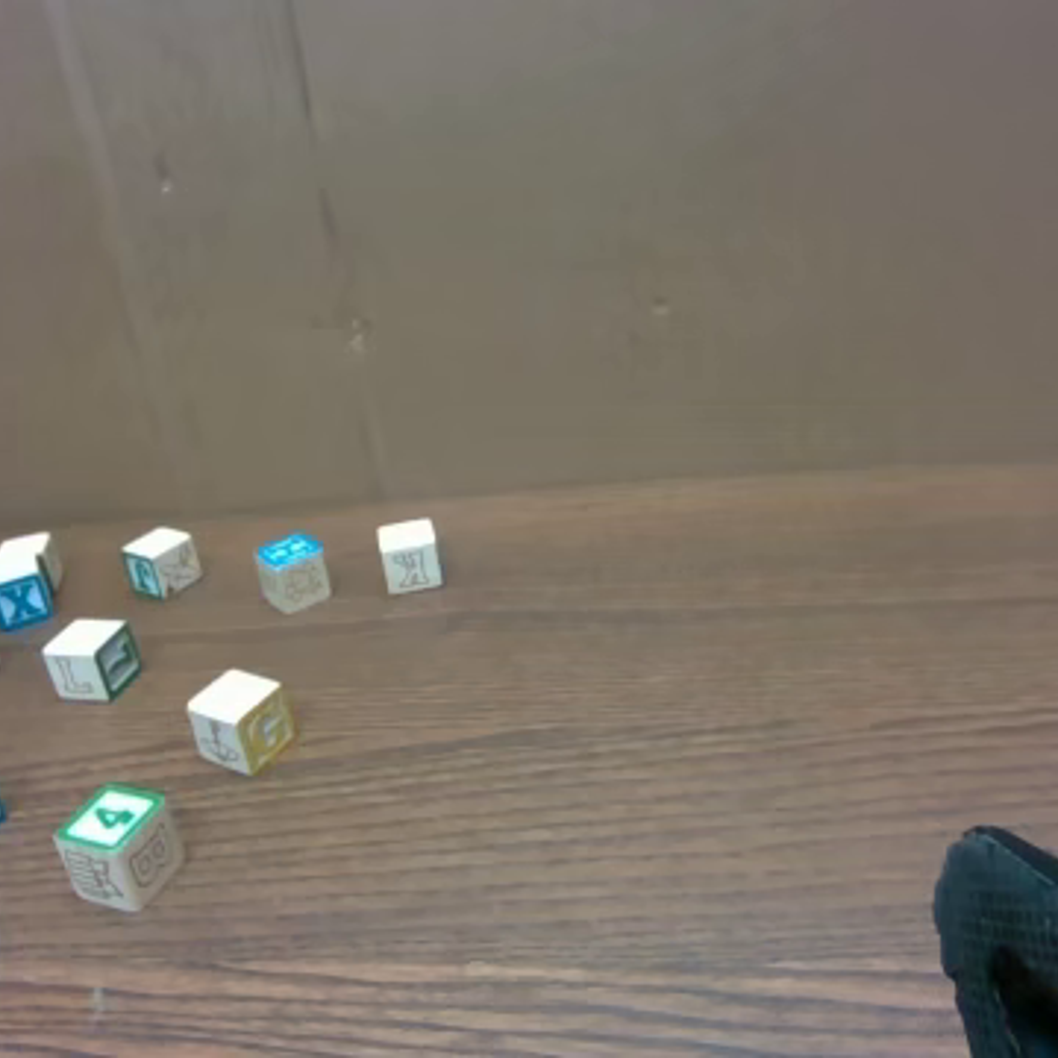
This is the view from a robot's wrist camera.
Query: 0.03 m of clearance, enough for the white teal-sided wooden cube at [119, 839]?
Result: No.
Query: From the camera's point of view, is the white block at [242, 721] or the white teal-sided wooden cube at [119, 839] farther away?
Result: white block
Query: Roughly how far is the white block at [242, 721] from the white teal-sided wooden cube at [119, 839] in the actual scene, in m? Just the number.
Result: 0.072
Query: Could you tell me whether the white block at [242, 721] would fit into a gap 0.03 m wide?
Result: No.
